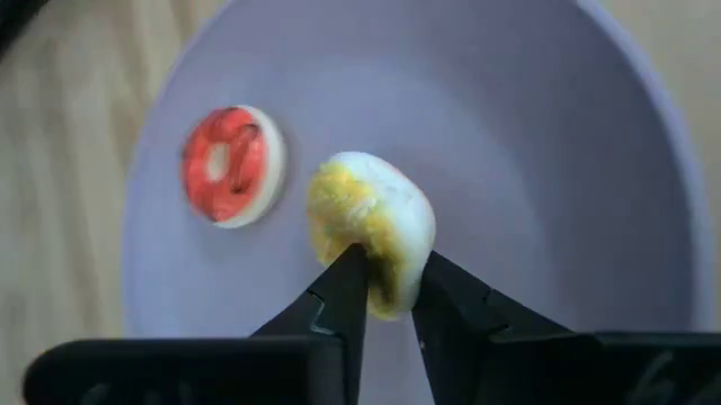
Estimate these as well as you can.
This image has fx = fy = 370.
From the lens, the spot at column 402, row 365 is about 12 centimetres away.
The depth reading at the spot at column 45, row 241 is 25 centimetres.
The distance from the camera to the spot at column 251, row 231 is 15 centimetres.
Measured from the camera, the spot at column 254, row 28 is 14 centimetres away.
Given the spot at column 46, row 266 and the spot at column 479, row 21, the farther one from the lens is the spot at column 46, row 266.
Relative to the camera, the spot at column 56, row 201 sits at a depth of 25 centimetres.
